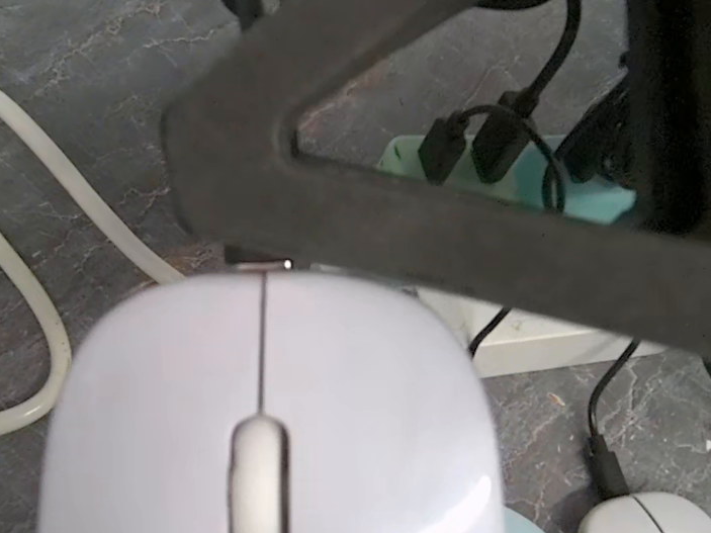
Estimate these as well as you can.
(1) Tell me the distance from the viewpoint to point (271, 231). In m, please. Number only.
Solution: 0.077
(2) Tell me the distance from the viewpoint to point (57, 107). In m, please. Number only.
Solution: 0.277
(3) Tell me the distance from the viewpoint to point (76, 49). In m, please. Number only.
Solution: 0.296
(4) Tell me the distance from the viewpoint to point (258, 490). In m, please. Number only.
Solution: 0.072
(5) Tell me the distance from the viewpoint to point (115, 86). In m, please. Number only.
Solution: 0.292
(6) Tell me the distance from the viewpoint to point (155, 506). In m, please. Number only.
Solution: 0.072
